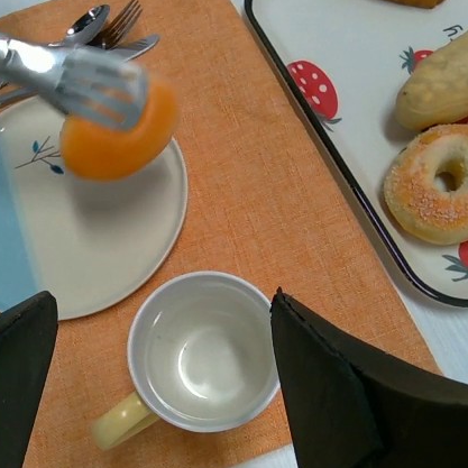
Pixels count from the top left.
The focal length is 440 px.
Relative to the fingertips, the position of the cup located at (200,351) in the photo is lower.
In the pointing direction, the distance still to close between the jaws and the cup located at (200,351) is 6.3 centimeters.
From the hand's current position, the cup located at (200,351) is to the right.
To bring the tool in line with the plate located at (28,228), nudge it left.
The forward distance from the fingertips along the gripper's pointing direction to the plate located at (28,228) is 16.2 centimeters.
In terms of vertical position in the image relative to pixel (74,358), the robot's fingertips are further up.
